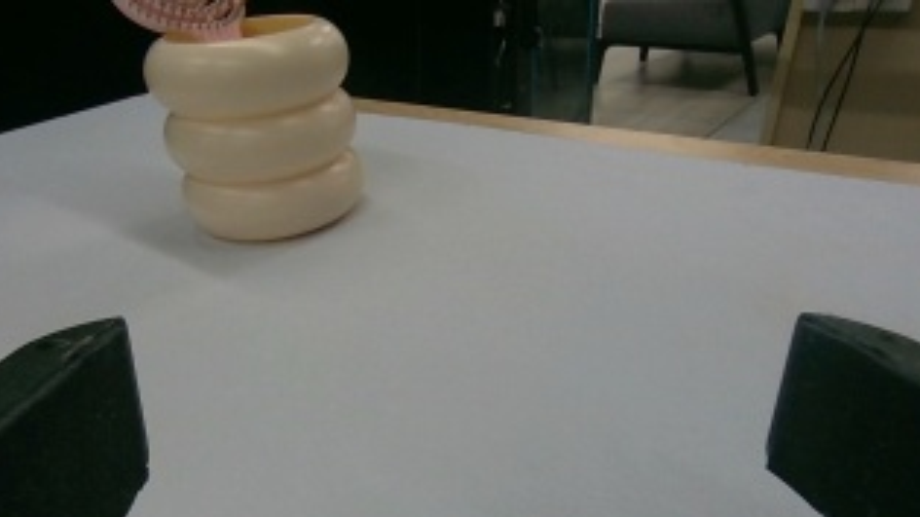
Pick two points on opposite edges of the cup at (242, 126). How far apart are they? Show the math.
Physical span ≈ 9.9 cm
Edges: (164, 138), (355, 111)
Span in pixels = √((355 − 164)² + (138 − 111)²) = 193 px
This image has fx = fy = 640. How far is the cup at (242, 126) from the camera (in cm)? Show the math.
Depth = focal length × physical span / span in pixels = 640 × 9.9 / 193 = 32.8 cm
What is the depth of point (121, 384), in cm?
8.5
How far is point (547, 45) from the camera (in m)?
1.68
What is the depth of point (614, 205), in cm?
34.7
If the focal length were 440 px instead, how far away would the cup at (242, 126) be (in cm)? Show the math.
Depth = focal length × physical span / span in pixels = 440 × 9.9 / 193 = 22.6 cm
